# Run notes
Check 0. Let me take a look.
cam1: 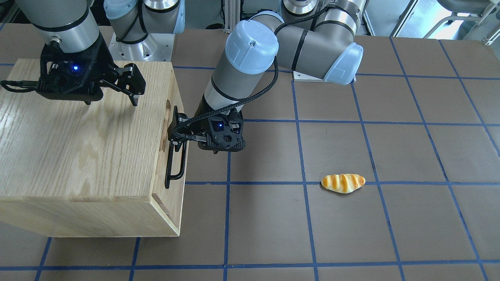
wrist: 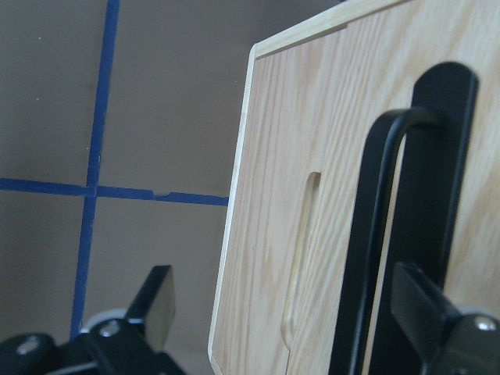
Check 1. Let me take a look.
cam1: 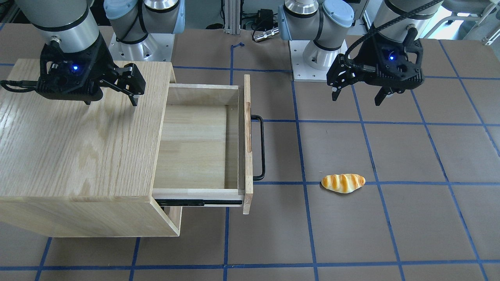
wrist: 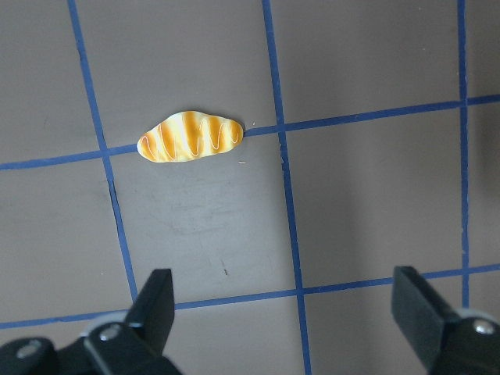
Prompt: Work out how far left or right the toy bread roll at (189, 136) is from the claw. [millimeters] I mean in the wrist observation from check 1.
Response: 101 millimetres left

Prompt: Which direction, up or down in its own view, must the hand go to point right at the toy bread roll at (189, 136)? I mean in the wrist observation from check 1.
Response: Up

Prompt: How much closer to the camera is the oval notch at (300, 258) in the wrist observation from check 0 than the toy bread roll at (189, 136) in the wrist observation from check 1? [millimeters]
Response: 204 millimetres

